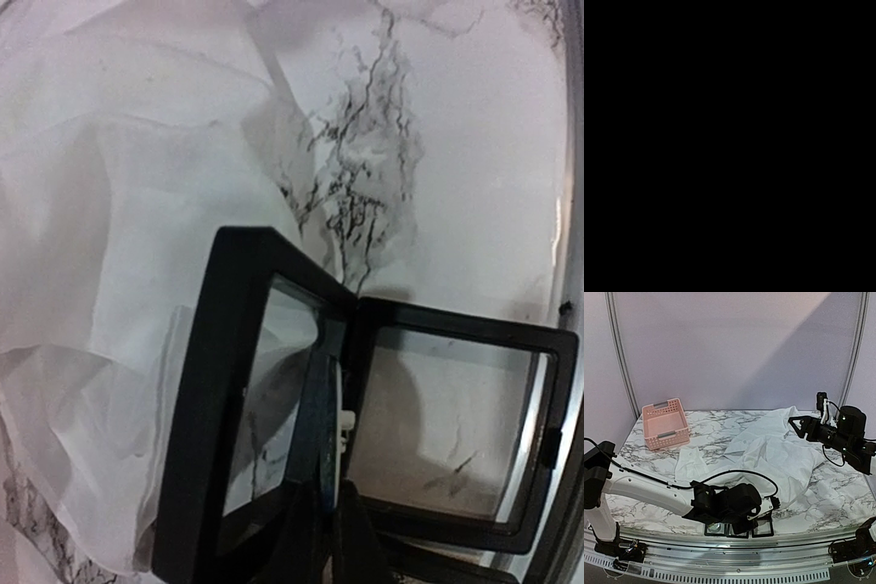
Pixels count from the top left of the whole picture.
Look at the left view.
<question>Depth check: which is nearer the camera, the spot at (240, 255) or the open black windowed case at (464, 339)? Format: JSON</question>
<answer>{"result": "spot at (240, 255)"}</answer>
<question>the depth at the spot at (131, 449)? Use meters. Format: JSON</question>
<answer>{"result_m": 0.146}</answer>
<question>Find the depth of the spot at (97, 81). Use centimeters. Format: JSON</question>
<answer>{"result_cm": 12.2}</answer>
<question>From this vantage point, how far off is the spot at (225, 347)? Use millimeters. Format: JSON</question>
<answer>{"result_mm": 67}</answer>
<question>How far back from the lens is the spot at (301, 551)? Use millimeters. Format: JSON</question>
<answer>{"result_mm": 63}</answer>
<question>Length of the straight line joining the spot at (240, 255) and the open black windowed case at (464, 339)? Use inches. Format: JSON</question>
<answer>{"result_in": 3.2}</answer>
